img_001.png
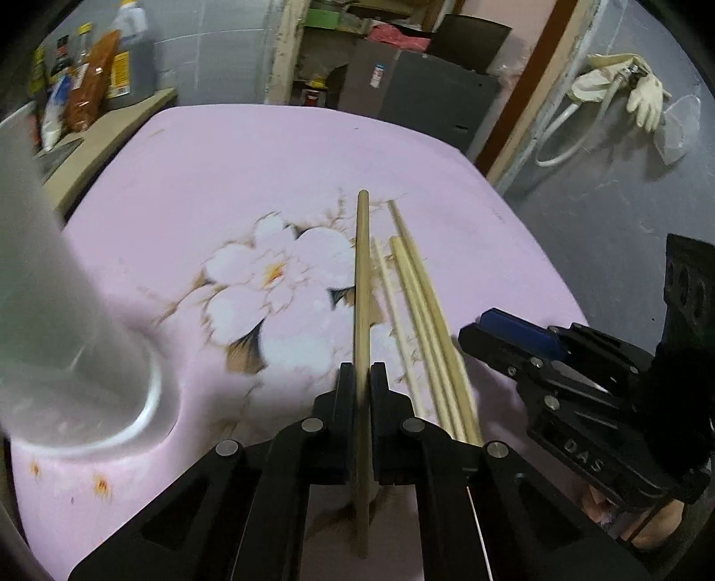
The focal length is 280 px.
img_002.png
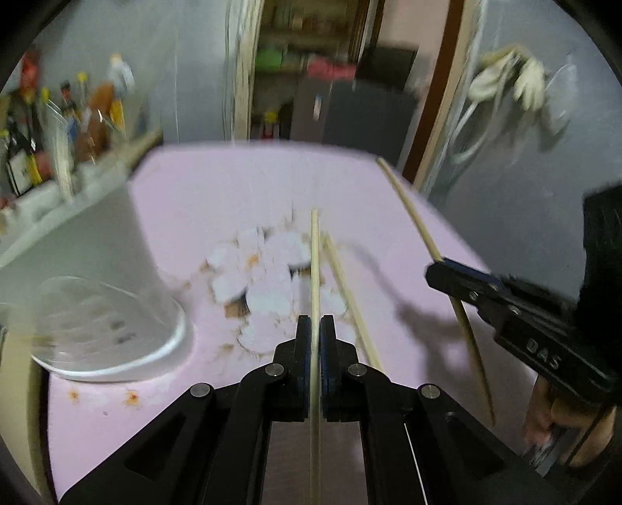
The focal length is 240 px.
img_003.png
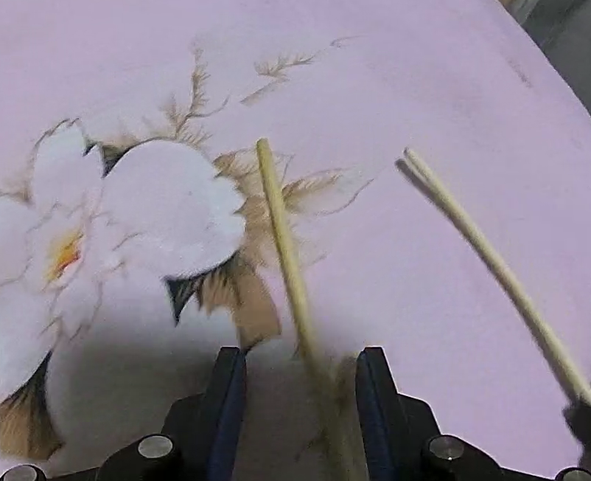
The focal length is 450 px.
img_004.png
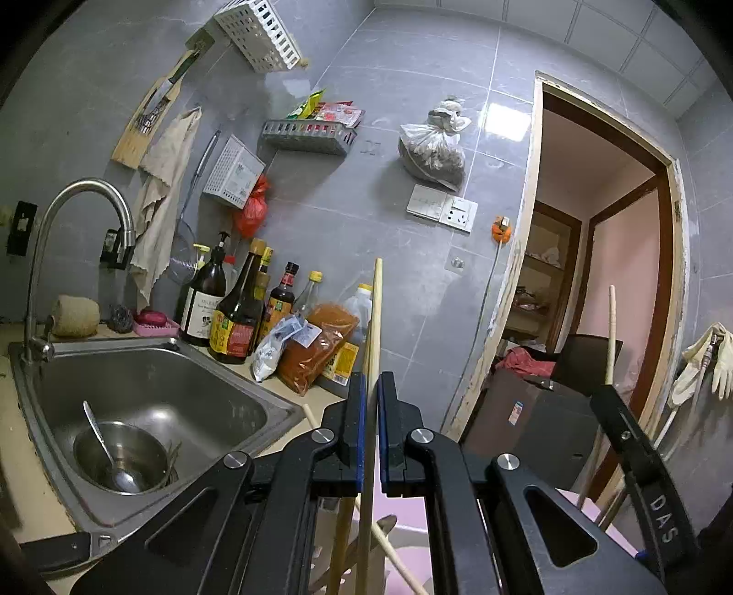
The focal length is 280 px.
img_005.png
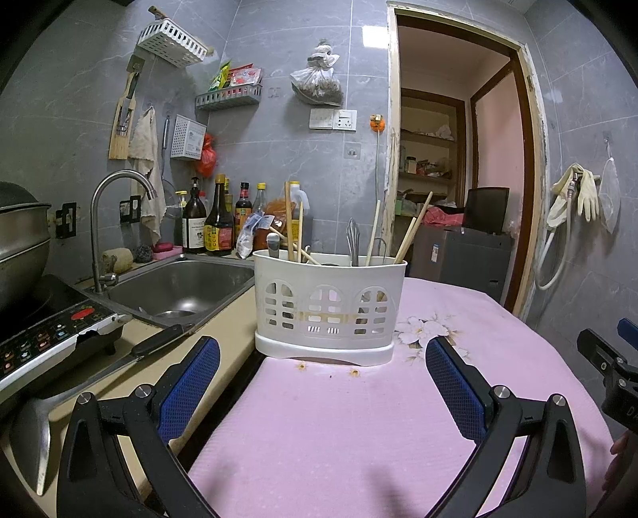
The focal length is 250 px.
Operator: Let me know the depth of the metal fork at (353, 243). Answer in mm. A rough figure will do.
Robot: 324 mm
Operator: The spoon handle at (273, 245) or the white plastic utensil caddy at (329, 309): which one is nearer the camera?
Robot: the white plastic utensil caddy
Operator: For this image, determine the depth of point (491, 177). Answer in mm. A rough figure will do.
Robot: 1380 mm
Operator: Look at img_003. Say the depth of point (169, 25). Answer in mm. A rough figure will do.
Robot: 178 mm
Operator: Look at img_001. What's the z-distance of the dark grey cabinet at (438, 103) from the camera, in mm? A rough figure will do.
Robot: 822 mm
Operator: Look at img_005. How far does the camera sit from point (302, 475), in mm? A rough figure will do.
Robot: 138 mm
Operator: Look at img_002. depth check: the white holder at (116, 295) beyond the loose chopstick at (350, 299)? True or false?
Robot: false
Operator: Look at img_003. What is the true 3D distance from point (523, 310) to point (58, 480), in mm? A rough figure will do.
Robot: 156 mm
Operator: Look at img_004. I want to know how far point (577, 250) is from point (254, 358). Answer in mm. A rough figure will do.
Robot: 2181 mm
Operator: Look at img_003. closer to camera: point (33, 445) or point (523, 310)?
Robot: point (33, 445)
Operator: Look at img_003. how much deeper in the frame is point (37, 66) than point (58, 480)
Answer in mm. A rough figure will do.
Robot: 84 mm
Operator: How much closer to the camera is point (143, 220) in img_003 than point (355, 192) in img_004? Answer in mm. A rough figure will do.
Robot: 573 mm
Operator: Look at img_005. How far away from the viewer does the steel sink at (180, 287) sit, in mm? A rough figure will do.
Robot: 670 mm
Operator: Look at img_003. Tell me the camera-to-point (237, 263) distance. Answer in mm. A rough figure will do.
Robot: 138 mm
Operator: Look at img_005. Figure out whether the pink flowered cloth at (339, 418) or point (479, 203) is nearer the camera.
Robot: the pink flowered cloth at (339, 418)
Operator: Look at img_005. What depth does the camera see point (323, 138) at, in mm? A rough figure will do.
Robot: 796 mm
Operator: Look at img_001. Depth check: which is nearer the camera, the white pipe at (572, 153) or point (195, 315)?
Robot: point (195, 315)
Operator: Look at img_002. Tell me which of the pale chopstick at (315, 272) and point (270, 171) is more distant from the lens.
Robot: point (270, 171)
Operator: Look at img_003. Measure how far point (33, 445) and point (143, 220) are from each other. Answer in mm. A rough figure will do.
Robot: 75 mm
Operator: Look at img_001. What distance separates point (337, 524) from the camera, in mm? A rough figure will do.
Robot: 87 mm
